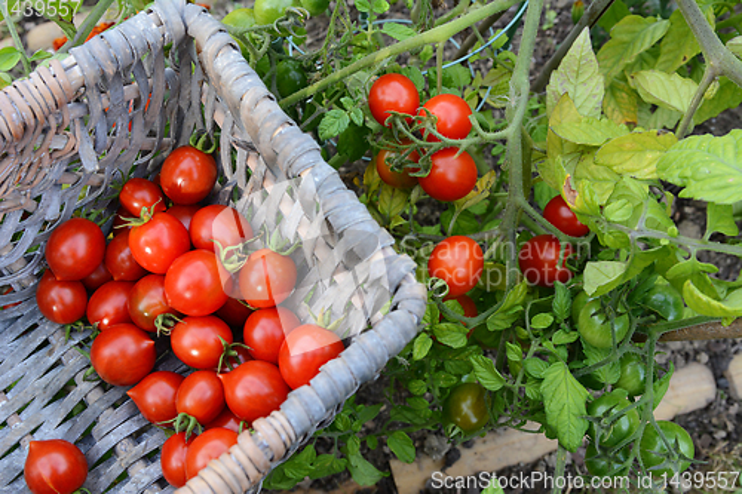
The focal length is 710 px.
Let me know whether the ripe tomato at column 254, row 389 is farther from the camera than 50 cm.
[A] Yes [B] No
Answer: B
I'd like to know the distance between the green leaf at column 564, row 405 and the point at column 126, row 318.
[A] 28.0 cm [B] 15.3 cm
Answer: A
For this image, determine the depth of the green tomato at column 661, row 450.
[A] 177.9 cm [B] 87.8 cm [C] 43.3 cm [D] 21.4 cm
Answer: C
